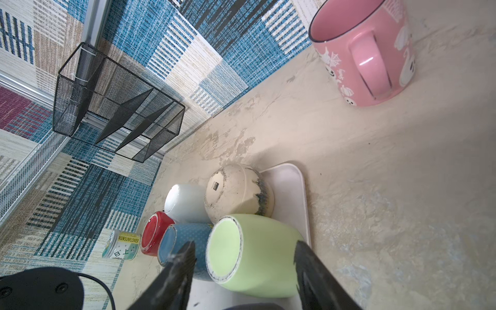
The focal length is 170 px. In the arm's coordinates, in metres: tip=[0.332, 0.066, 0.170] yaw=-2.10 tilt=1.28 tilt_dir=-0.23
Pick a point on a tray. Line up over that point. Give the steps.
Tray: pixel (209, 296)
Going straight down, the gripper lands at: (351, 281)
Error right in the image ~ -0.234 m
Error up in the image ~ -0.007 m
Image right, in the arm's axes = (cos(yaw), sin(yaw)) = (cos(-2.10), sin(-2.10)) = (-0.505, -0.863)
Image up, in the arm's axes = (-sin(yaw), cos(yaw)) = (0.863, -0.505)
Move = error right * image right + error up * image up = -0.234 * (-0.505, -0.863) + (-0.007) * (0.863, -0.505) = (0.112, 0.205) m
Target = tip + move = (0.332, 0.066) + (0.112, 0.205) = (0.444, 0.271) m
Length of the move = sqrt(0.112**2 + 0.205**2) = 0.234 m
Lined up already (within 0.02 m)? 0.234 >= 0.02, so no
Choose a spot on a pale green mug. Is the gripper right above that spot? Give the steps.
Pale green mug: pixel (252, 242)
Going straight down, the gripper lands at: (351, 281)
Error right in the image ~ -0.048 m
Error up in the image ~ 0.024 m
Image right, in the arm's axes = (cos(yaw), sin(yaw)) = (cos(-2.10), sin(-2.10)) = (-0.505, -0.863)
Image up, in the arm's axes = (-sin(yaw), cos(yaw)) = (0.863, -0.505)
Move = error right * image right + error up * image up = -0.048 * (-0.505, -0.863) + 0.024 * (0.863, -0.505) = (0.045, 0.029) m
Target = tip + move = (0.332, 0.066) + (0.045, 0.029) = (0.377, 0.095) m
Length of the move = sqrt(0.045**2 + 0.029**2) = 0.054 m
Lined up (within 0.02 m)? 0.054 >= 0.02, so no
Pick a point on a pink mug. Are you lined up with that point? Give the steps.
Pink mug: pixel (359, 33)
Going straight down, the gripper lands at: (351, 281)
Error right in the image ~ 0.109 m
Error up in the image ~ 0.167 m
Image right, in the arm's axes = (cos(yaw), sin(yaw)) = (cos(-2.10), sin(-2.10)) = (-0.505, -0.863)
Image up, in the arm's axes = (-sin(yaw), cos(yaw)) = (0.863, -0.505)
Move = error right * image right + error up * image up = 0.109 * (-0.505, -0.863) + 0.167 * (0.863, -0.505) = (0.089, -0.178) m
Target = tip + move = (0.332, 0.066) + (0.089, -0.178) = (0.421, -0.112) m
Length of the move = sqrt(0.089**2 + (-0.178)**2) = 0.199 m
Lined up (within 0.02 m)? 0.199 >= 0.02, so no
